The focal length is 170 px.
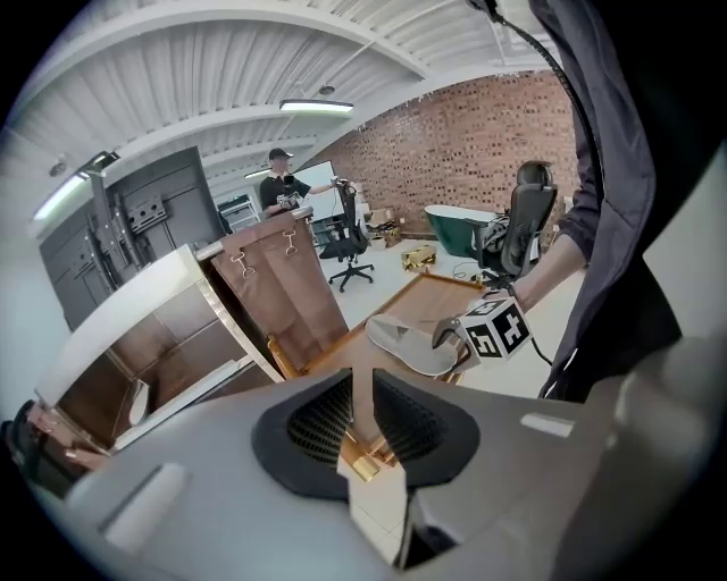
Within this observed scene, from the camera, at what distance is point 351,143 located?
117.89 inches

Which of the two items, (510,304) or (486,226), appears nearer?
(510,304)

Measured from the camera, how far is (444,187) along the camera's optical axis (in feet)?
7.769

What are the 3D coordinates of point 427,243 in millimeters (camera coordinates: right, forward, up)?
(1135, 2916, 813)

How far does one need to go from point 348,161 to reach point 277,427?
4379 millimetres

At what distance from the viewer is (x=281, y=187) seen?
1363mm

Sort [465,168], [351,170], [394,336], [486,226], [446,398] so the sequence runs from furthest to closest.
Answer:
[351,170] → [465,168] → [486,226] → [394,336] → [446,398]

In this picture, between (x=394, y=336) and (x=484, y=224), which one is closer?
(x=394, y=336)

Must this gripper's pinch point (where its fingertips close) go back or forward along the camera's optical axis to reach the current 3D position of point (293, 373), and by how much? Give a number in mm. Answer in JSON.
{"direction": "forward", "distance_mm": 212}

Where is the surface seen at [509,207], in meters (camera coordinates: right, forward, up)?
(2.033, 1.845, 1.147)

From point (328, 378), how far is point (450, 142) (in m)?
3.134

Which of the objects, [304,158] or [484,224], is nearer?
[484,224]

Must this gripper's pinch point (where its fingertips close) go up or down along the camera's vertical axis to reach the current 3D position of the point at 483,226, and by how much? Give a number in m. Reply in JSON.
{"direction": "up", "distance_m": 0.518}

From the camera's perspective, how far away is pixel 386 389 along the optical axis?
3.54 inches

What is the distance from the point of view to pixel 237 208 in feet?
13.715

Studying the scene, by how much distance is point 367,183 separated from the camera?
10.888 ft

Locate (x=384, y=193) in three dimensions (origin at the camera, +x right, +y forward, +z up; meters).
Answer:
(0.407, 3.186, 1.924)

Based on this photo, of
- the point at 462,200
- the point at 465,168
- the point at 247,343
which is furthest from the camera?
the point at 462,200

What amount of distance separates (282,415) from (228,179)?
594.2cm

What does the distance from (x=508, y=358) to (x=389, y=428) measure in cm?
18.7

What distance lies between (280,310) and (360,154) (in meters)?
3.838

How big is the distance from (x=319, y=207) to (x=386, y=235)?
4.264 feet

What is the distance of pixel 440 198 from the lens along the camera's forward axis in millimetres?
2511

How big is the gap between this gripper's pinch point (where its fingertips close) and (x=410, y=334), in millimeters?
379

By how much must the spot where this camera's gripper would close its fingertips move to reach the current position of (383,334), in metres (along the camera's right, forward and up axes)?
(0.050, 0.398, -0.085)

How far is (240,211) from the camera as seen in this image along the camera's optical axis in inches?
166.80

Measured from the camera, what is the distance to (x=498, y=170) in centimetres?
170.3
